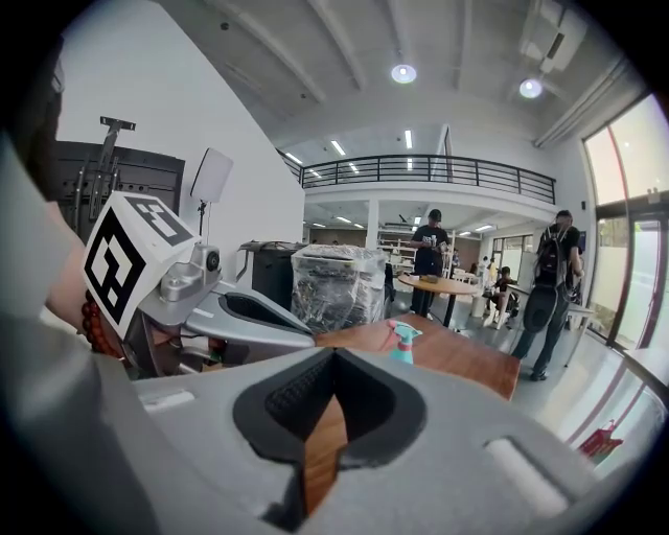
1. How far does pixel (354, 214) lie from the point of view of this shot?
Roughly 477.7 cm from the viewpoint.
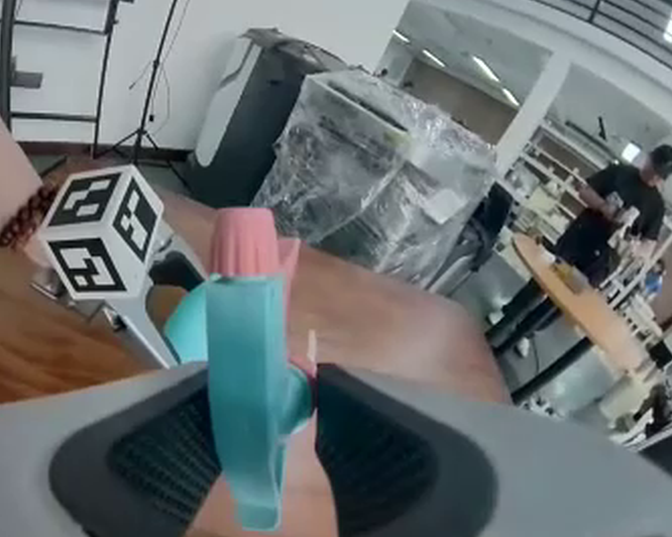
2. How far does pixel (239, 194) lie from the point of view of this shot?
Roughly 135.9 cm from the viewpoint.
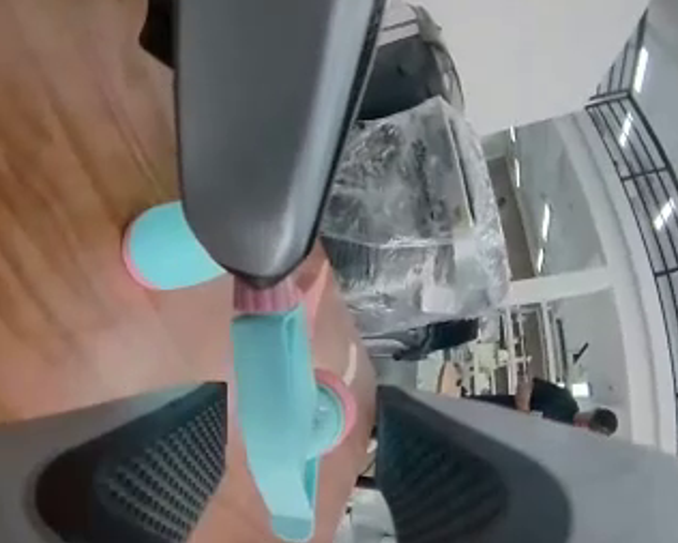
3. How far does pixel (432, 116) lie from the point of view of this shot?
Roughly 71.9 cm from the viewpoint.
